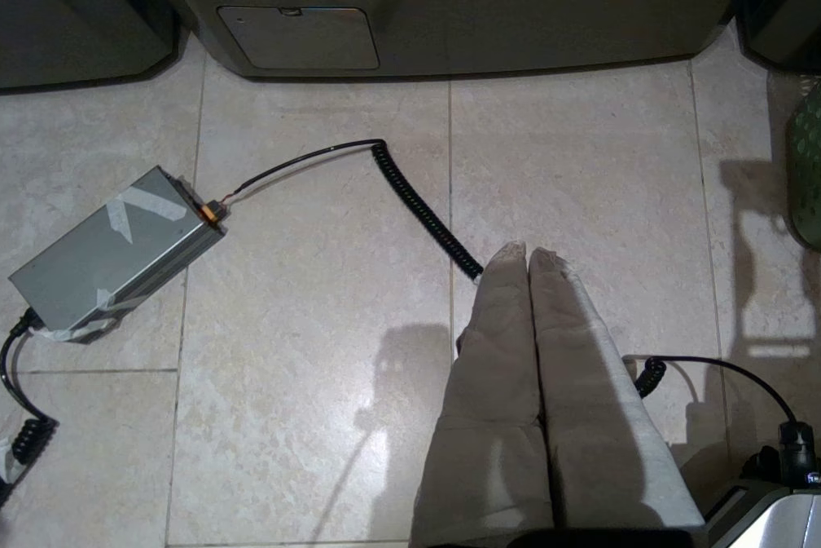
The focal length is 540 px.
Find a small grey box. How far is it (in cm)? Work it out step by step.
Pixel: (114, 259)
Edges: (39, 316), (194, 199)
Size in pixels = √((194 - 39)² + (316 - 199)²) = 194 px
True size ≈ 21.8 cm
Depth = focal length · true size / size in pixels = 540 · 21.8 / 194 = 60.7 cm
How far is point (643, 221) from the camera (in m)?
0.69
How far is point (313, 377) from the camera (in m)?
0.65
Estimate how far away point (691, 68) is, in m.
0.73
